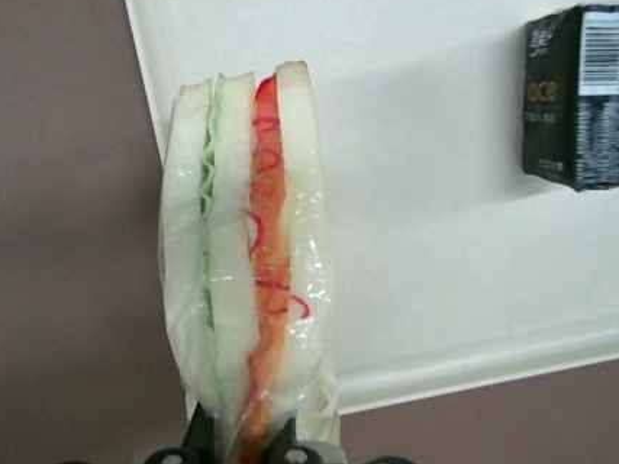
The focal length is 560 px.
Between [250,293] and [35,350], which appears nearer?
[250,293]

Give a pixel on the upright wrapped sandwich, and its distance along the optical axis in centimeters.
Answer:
(244, 254), 13.3 centimeters

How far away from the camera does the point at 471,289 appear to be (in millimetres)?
294

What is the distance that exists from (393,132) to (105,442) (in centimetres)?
22.2

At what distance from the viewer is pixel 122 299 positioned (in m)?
0.29

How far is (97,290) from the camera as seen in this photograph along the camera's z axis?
0.29 metres

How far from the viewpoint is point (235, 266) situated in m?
0.13

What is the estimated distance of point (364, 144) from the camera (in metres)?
0.27

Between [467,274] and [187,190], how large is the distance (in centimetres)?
19.1

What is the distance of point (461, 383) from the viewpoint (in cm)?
30.2

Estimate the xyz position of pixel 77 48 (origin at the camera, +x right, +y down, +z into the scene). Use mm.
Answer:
(-109, -86, 260)

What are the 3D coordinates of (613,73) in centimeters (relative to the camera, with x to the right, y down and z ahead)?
(12.2, -6.4, 21.8)

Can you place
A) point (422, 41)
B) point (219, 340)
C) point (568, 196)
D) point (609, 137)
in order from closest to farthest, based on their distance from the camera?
point (219, 340)
point (609, 137)
point (422, 41)
point (568, 196)

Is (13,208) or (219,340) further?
(13,208)

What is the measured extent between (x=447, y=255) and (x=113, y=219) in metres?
0.17

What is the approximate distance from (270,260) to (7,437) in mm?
247

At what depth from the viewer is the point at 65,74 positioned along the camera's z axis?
262 millimetres

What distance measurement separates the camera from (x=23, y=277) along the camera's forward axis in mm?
284
